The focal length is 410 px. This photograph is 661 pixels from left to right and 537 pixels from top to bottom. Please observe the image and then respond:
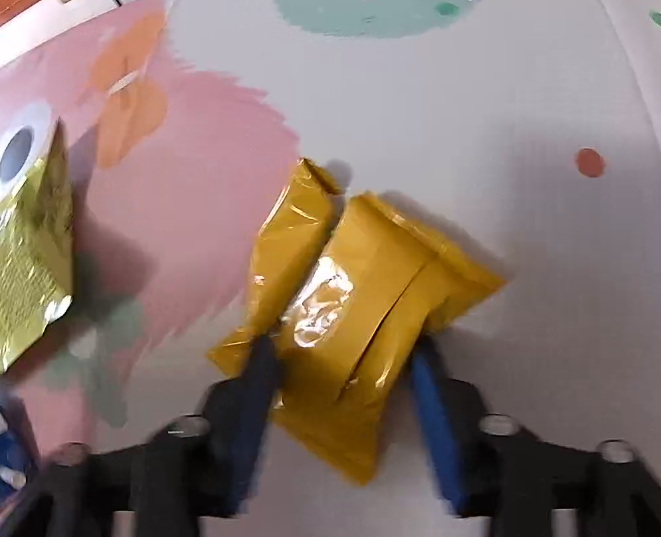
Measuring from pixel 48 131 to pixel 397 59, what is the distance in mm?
188

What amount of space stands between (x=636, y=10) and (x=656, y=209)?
0.371ft

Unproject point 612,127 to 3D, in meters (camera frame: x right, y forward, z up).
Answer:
(0.105, 0.118, 0.051)

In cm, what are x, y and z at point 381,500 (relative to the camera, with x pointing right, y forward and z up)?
(1.5, 10.6, -6.9)

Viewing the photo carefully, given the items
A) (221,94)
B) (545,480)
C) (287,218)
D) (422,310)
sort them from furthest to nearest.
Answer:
1. (221,94)
2. (287,218)
3. (422,310)
4. (545,480)

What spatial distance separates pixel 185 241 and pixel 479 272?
3.91 inches

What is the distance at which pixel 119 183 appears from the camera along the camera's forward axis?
15.3 centimetres

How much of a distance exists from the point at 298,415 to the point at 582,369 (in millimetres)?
85

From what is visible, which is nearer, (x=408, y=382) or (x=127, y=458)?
(x=127, y=458)

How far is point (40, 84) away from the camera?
0.19m

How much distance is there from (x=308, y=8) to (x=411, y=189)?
104 mm

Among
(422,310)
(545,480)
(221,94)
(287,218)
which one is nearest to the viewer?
(545,480)

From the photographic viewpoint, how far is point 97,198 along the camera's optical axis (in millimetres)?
154

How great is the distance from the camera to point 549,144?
0.399ft

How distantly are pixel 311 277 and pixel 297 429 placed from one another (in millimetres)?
45

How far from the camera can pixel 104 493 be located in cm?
6.5

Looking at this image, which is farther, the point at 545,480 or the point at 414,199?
the point at 414,199

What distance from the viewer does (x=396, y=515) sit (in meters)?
0.10

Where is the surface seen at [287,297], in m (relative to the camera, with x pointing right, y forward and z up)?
(-0.013, 0.122, -0.009)

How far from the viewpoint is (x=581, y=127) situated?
120mm

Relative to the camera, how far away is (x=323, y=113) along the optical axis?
141mm

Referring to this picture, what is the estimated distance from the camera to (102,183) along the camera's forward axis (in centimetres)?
15.5

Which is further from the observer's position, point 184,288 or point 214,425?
point 184,288
